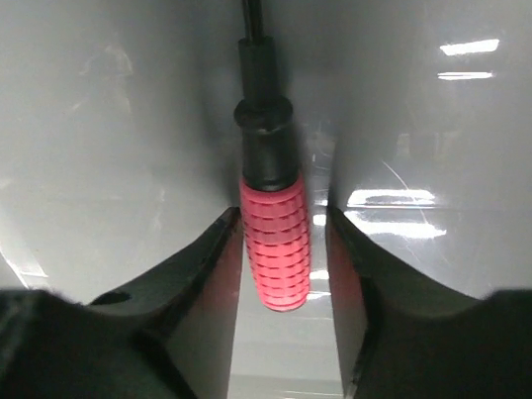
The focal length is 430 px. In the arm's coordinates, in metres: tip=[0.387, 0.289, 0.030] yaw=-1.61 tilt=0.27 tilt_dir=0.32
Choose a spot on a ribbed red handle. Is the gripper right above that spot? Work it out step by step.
Ribbed red handle: pixel (275, 218)
Where the gripper would land: (285, 216)
Error right in the image ~ -0.001 m
Error up in the image ~ 0.012 m
Image right, in the arm's axes = (cos(yaw), sin(yaw)) = (cos(-1.61), sin(-1.61)) = (-0.039, -0.999)
Image up, in the arm's axes = (-sin(yaw), cos(yaw)) = (0.999, -0.039)
Move = error right * image right + error up * image up = -0.001 * (-0.039, -0.999) + 0.012 * (0.999, -0.039) = (0.012, 0.001) m
Target = tip + move = (0.387, 0.289) + (0.012, 0.001) = (0.399, 0.290) m
Distance to move = sqrt(0.012**2 + 0.001**2) = 0.012 m
Lined up (within 0.02 m)? 0.012 < 0.02, so yes
